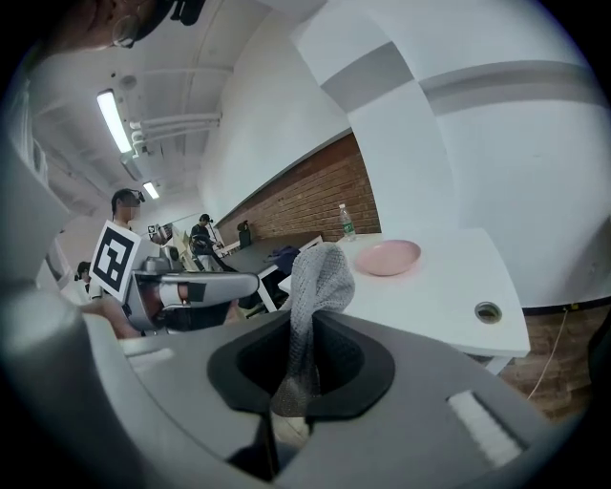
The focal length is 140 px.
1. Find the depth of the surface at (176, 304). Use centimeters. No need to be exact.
Estimated at 12 centimetres.
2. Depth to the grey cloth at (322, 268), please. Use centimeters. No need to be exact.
It's 10 centimetres away.
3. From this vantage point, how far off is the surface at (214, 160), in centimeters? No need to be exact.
220 centimetres.
